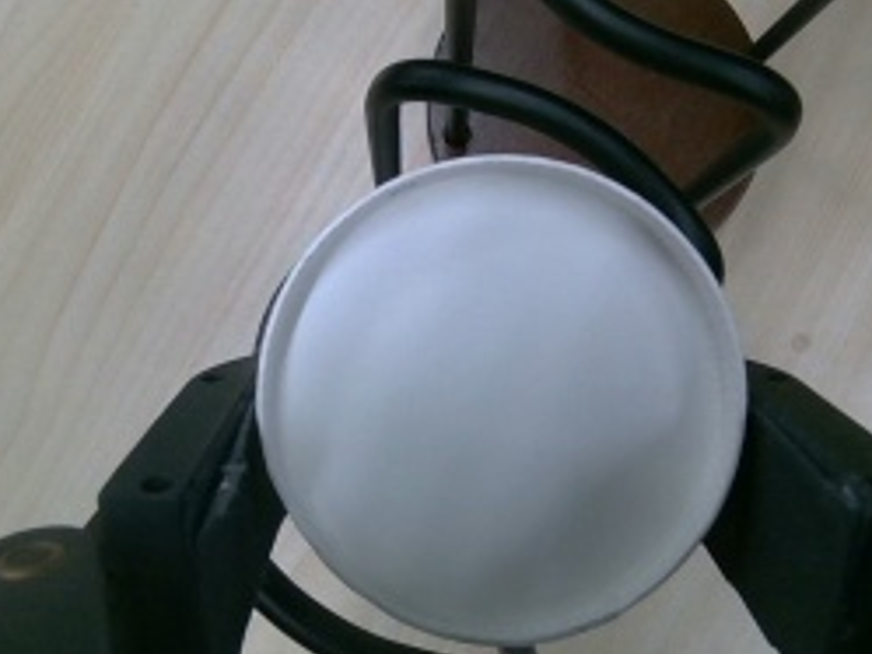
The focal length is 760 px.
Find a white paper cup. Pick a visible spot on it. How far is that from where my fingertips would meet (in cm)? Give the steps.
Where the fingertips would meet: at (478, 411), depth ≈ 11.4 cm
White paper cup: at (502, 396), depth ≈ 8.1 cm
Forward = object depth - fingertip depth = 8.1 - 11.4 = -3.3 cm
Right of the fingertips ≈ 0.0 cm
Down from the fingertips ≈ -0.4 cm
Straight-line distance = sqrt(forward^2 + right^2 + down^2) = sqrt((-3.3)^2 + 0.0^2 + (-0.4)^2) = 3.3 cm
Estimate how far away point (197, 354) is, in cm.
24.4
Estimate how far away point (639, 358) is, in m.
0.081
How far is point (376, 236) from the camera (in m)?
0.083
